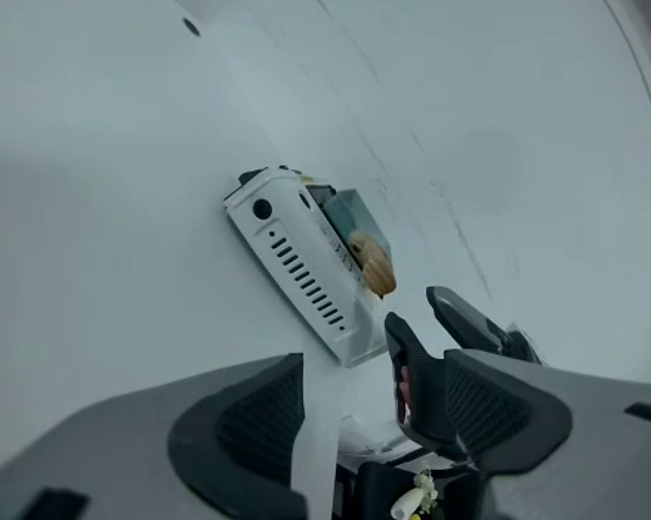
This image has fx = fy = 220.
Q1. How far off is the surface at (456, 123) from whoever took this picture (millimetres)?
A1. The surface at (456, 123) sits about 440 millimetres away.

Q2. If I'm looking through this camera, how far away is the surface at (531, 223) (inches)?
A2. Maybe 18.5 inches.

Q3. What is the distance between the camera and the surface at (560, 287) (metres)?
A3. 0.503 metres, roughly.

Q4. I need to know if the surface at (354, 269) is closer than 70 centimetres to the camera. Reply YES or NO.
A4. YES

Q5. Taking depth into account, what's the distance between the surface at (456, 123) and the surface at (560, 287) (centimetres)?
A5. I get 66.0 centimetres.

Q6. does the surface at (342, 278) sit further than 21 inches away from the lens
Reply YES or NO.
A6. NO

